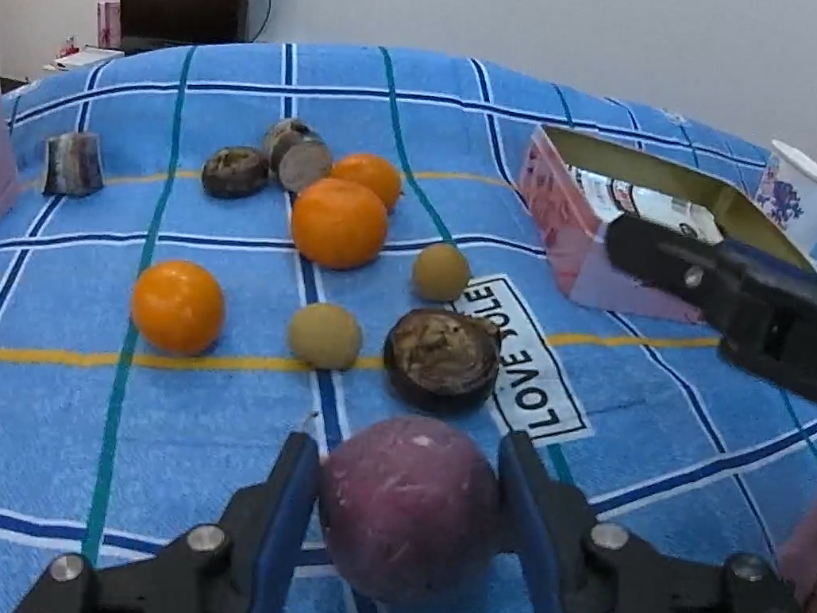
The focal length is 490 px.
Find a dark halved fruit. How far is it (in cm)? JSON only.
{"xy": [440, 360], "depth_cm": 16.6}
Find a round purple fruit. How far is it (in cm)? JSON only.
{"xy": [410, 506], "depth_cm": 8.9}
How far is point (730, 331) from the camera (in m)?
0.095
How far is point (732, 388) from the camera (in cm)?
20.5
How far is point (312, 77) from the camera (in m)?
0.327
